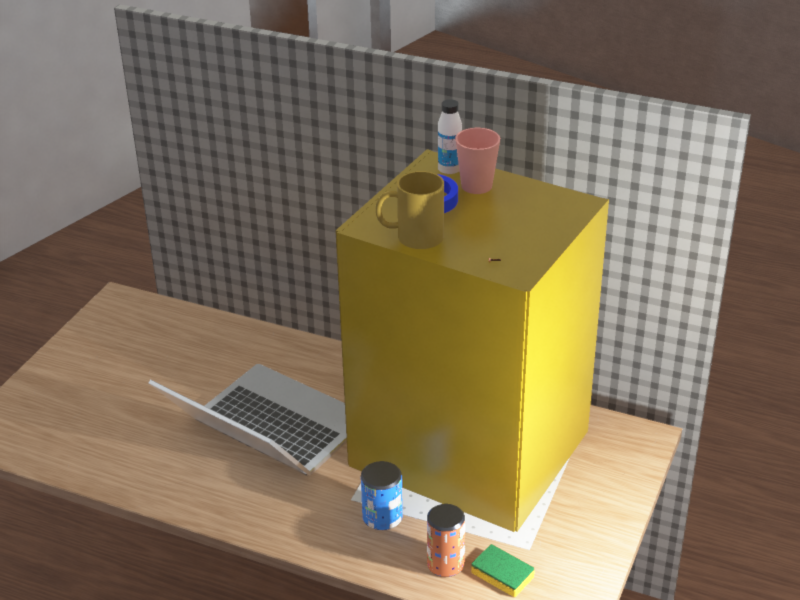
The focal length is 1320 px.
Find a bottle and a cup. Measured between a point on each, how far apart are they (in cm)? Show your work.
Bottle: pixel (448, 137), depth ≈ 234.5 cm
Cup: pixel (477, 158), depth ≈ 227.9 cm
Offset in the image plane ≈ 6.5 cm
Depth offset = 234.5 - 227.9 = 6.6 cm
Straight-line distance = √(offset in the image plane² + depth offset²) = √(6.5² + 6.6²) = 9.3 cm
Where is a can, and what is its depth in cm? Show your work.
Position in the image: (445, 540)
Edges: (446, 504), (446, 576)
Size in the image = 576 - 504 = 72 px
Actual size ≈ 13.1 cm
Distance from the camera = focal length × actual size / size in the image = 1320 × 13.1 / 72 = 240.2 cm
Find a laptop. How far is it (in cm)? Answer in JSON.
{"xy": [274, 416], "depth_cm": 266.2}
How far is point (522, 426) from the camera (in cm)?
226.0
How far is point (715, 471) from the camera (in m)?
3.553
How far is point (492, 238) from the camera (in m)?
2.217
